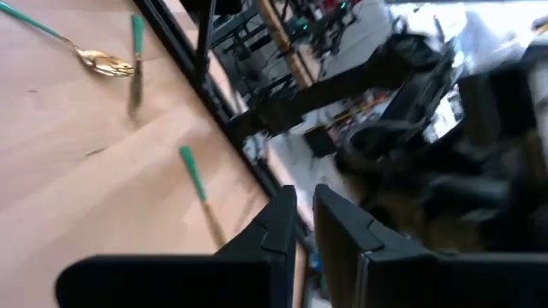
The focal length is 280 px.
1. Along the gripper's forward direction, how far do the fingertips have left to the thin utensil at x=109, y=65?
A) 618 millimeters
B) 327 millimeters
B
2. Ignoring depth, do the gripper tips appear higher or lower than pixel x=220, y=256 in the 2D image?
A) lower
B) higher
B
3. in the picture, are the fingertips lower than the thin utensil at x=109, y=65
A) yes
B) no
A
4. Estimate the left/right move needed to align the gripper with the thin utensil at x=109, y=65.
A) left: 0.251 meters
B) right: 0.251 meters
A
